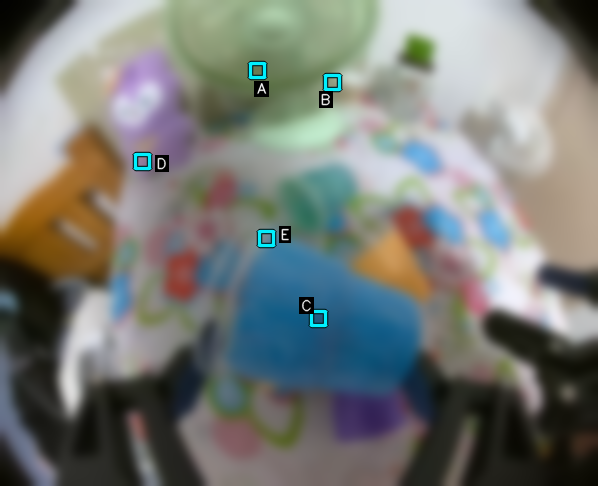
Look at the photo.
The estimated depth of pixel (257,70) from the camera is 17.4 cm.
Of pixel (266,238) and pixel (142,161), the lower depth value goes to pixel (266,238).
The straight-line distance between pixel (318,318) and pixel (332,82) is 45.6 cm.
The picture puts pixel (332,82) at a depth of 34.4 cm.
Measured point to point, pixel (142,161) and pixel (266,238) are 36.7 cm apart.
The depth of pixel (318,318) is 7.3 cm.
